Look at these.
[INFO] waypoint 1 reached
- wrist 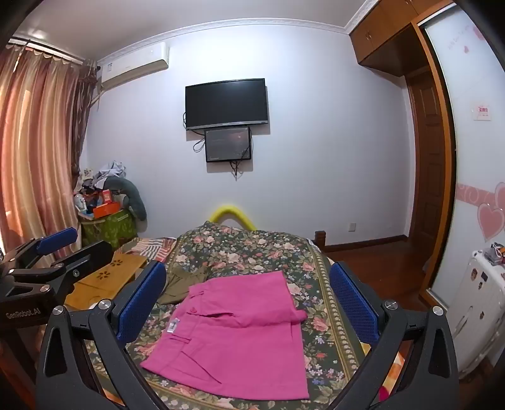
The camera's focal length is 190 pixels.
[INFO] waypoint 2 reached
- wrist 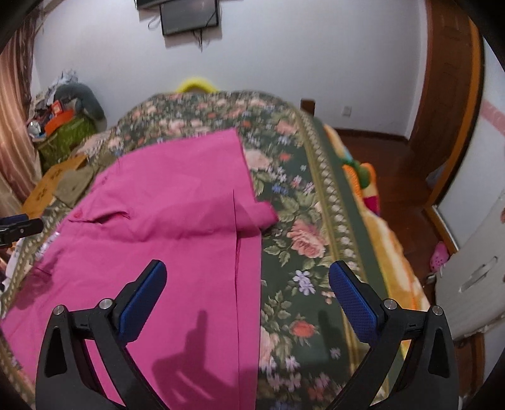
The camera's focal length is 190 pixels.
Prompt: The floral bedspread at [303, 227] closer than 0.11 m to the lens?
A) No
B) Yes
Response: A) No

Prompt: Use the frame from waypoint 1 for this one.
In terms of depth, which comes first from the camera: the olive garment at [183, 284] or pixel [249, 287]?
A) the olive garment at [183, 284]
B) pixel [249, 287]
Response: B) pixel [249, 287]

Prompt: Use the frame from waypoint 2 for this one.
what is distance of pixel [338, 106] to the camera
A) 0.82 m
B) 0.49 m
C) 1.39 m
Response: C) 1.39 m

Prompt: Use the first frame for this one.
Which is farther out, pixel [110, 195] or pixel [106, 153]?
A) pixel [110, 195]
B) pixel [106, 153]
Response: B) pixel [106, 153]

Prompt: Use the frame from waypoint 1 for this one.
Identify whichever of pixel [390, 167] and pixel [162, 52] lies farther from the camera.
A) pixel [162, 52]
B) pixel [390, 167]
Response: B) pixel [390, 167]

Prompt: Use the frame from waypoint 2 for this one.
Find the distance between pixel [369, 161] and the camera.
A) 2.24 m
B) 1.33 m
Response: B) 1.33 m

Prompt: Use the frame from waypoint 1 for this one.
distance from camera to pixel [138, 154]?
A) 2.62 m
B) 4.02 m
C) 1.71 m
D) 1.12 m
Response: C) 1.71 m

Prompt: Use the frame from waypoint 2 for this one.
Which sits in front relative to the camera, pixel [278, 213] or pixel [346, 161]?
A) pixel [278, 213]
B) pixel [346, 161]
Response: A) pixel [278, 213]

